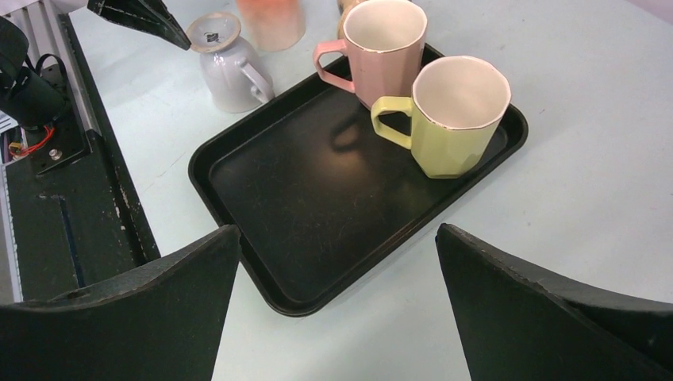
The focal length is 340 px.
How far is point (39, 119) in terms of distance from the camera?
44.8 cm

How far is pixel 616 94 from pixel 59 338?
538 millimetres

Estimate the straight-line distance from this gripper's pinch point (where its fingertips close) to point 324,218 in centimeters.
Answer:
22.6

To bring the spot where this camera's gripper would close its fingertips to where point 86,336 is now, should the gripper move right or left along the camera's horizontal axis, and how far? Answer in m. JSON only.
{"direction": "left", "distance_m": 0.044}

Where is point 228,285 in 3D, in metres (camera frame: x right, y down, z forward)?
(-0.043, 0.037, 0.134)

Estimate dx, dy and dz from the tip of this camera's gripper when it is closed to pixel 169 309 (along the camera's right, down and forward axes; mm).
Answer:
(-43, 13, -62)

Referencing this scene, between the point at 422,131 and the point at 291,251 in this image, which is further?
the point at 291,251

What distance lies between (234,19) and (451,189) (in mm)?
316

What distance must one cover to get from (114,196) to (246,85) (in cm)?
21.2

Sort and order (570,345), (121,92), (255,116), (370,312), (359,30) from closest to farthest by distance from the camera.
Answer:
(570,345) → (370,312) → (359,30) → (255,116) → (121,92)

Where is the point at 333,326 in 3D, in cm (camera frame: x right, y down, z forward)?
(-0.5, 12.8, 32.5)

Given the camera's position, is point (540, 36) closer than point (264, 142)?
No

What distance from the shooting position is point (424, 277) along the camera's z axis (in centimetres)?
33.7

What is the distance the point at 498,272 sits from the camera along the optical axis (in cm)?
9.3

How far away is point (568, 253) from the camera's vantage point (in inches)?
13.07

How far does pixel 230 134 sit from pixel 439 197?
0.840 feet

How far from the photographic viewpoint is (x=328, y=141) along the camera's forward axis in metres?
0.420

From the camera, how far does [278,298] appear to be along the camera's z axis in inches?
13.11

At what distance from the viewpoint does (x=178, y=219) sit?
393mm

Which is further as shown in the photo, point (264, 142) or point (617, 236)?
point (264, 142)

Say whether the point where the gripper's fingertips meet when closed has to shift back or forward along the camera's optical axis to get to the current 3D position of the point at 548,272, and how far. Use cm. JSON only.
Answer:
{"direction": "back", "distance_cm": 5.7}

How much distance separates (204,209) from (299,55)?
0.257 metres

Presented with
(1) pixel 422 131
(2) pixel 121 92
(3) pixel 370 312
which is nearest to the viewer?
(1) pixel 422 131

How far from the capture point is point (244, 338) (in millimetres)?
329

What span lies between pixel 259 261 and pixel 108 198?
0.710 feet

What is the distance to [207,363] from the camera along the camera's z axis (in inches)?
4.46

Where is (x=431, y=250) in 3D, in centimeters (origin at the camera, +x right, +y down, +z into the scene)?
(9.4, 6.0, 34.8)
